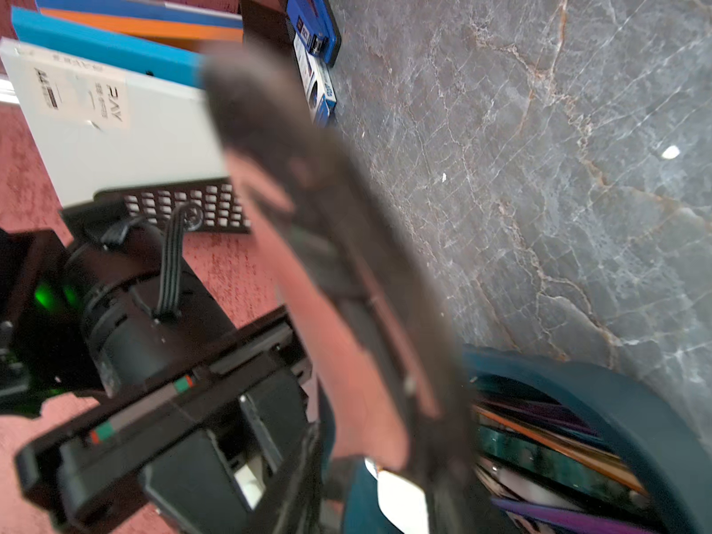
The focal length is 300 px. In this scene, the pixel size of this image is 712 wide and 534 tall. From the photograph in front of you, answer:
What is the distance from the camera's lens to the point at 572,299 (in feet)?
0.470

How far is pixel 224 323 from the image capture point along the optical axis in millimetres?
151

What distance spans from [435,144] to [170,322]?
202 mm

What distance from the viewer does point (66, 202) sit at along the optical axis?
0.438 metres

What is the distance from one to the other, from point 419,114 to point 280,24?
0.378 metres

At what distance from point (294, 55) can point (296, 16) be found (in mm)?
89

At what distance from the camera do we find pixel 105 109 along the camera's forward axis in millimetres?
359

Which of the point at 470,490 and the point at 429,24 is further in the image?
the point at 429,24

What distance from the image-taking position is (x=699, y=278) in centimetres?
10.4

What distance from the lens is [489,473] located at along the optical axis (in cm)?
16.7

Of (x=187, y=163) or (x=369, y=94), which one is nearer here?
(x=369, y=94)

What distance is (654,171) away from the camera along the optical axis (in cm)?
11.5

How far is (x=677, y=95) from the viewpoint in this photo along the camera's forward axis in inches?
4.29

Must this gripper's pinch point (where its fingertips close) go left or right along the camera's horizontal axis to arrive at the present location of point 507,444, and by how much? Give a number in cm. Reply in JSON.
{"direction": "right", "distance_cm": 7.6}

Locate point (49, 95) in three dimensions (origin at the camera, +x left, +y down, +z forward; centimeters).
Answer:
(32.3, -17.0, 33.5)

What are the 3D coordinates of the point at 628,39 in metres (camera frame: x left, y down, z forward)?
(-0.118, -0.092, 0.122)

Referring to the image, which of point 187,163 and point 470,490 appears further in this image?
point 187,163

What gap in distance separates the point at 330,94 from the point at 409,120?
17.1 cm

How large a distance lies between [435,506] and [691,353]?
0.384 feet

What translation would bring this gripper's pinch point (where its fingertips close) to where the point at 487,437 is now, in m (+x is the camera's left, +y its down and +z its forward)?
(-0.070, 0.041, 0.072)

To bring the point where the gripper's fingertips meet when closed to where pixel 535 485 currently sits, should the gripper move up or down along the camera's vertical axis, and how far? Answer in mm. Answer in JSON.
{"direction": "down", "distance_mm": 50}

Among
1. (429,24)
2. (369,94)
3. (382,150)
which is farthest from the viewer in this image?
(369,94)

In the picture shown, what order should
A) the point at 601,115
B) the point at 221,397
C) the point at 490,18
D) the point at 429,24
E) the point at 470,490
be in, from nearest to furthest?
the point at 470,490
the point at 221,397
the point at 601,115
the point at 490,18
the point at 429,24

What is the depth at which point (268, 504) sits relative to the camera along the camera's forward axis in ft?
0.212

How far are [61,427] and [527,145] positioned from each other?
22.5cm

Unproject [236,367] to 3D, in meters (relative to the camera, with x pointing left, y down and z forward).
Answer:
(0.049, 0.039, 0.127)

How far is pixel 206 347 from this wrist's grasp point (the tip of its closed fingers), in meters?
0.073
